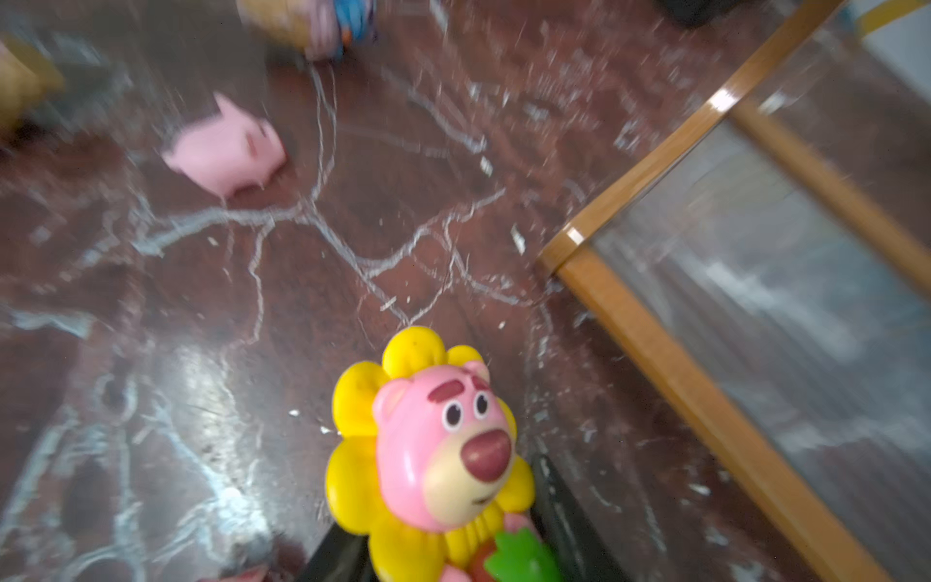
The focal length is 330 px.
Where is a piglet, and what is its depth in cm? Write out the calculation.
Position in the image: (228, 152)
Edge pixels: (200, 186), (256, 119)
Apparent size = √((256 − 200)² + (186 − 119)²) = 87 px
True size ≈ 4.1 cm
Depth = focal length × true size ÷ apparent size = 330 × 4.1 ÷ 87 = 15.6 cm
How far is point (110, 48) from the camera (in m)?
0.19
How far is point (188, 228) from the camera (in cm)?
16.5
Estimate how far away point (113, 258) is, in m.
0.15
